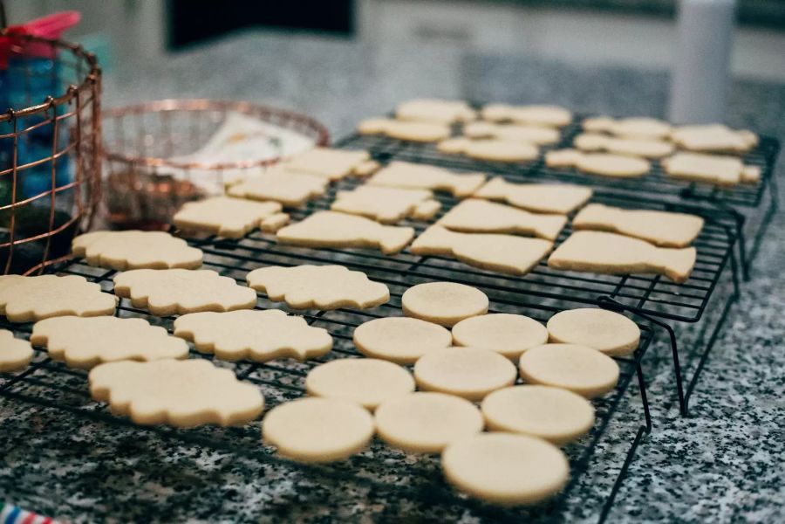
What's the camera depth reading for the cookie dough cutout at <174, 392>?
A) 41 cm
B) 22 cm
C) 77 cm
C) 77 cm
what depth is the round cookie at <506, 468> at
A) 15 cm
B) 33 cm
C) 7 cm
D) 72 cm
D) 72 cm
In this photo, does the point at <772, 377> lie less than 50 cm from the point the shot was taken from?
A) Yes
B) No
B) No
